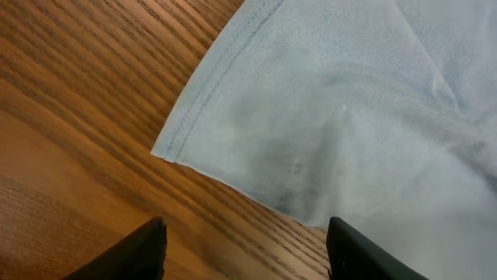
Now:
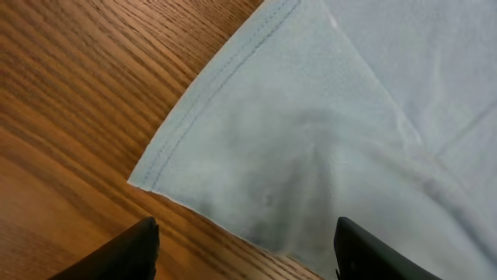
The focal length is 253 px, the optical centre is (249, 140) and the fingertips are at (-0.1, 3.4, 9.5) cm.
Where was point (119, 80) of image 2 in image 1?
[132, 35]
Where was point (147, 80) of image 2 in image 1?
[162, 36]
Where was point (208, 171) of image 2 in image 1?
[233, 139]
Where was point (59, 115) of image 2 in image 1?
[71, 74]
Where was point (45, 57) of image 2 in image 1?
[53, 7]
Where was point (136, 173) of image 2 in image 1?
[159, 142]
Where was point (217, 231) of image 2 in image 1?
[240, 201]
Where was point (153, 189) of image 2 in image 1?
[177, 160]
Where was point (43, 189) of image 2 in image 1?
[56, 153]
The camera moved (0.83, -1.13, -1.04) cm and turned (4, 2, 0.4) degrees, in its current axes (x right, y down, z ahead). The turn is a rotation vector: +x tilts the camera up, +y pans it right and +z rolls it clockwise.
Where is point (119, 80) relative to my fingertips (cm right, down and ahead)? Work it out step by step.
Same point in image 1: (132, 35)
Lens distortion: small
Corrected for the turn = (132, 35) rotated by (-4, -2, -0.4) degrees = (124, 54)
Parallax in y = 54 - 80 = -26 px
Pixels from centre = 54 - 140 = -86 px
Depth = (focal length * move down - pixels from centre * move ahead) / parallax = (253 * (-1.13) - (-86) * (-1.04)) / (-26) = (-285.89 - 89.44) / (-26) = -375.33 / (-26) = 14.4 cm
Right of the camera = (x - centre x) * depth / focal length = (119 - 249) * 14.4 / 253 = -7.4 cm
Down from the camera = (y - centre y) * depth / focal length = (80 - 140) * 14.4 / 253 = -3.4 cm
Offset = (right, down, depth) - fingertips = (-7.4, -3.4, 14.4) - (-0.1, 3.4, 9.5) = (-7.3, -6.8, 4.9) cm
Between the fingers? no
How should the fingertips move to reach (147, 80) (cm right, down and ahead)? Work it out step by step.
Same point in image 1: (162, 36)
Lens distortion: small
Corrected for the turn = (162, 36) rotated by (-4, -2, -0.4) degrees = (154, 56)
Parallax in y = 56 - 80 = -24 px
Pixels from centre = 56 - 140 = -84 px
Depth = (focal length * move down - pixels from centre * move ahead) / parallax = (253 * (-1.13) - (-84) * (-1.04)) / (-24) = (-285.89 - 87.36) / (-24) = -373.25 / (-24) = 15.6 cm
Right of the camera = (x - centre x) * depth / focal length = (147 - 249) * 15.6 / 253 = -6.3 cm
Down from the camera = (y - centre y) * depth / focal length = (80 - 140) * 15.6 / 253 = -3.7 cm
Offset = (right, down, depth) - fingertips = (-6.3, -3.7, 15.6) - (-0.1, 3.4, 9.5) = (-6.2, -7.1, 6.1) cm
Between the fingers? no
